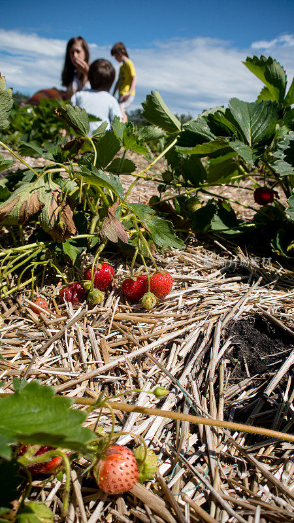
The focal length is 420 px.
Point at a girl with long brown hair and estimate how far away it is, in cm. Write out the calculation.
Location: (76, 66)
Edges: (70, 97), (78, 36)
Size in the image = sqrt((78 - 70)^2 + (97 - 36)^2) = 62 px
Physical size ≈ 49.7 cm
Depth = focal length * physical size / size in the image = 420 * 49.7 / 62 = 336.7 cm
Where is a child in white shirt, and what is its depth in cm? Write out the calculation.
Location: (99, 95)
Edges: (90, 135), (99, 59)
Size in the image = sqrt((99 - 90)^2 + (135 - 59)^2) = 77 px
Physical size ≈ 52.9 cm
Depth = focal length * physical size / size in the image = 420 * 52.9 / 77 = 288.5 cm
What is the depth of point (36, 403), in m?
0.869
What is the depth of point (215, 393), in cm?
114.6
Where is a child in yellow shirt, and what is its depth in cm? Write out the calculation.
Location: (124, 77)
Edges: (121, 42), (127, 120)
Size in the image = sqrt((127 - 121)^2 + (120 - 42)^2) = 78 px
Physical size ≈ 77.3 cm
Depth = focal length * physical size / size in the image = 420 * 77.3 / 78 = 416.2 cm
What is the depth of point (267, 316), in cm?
128.4
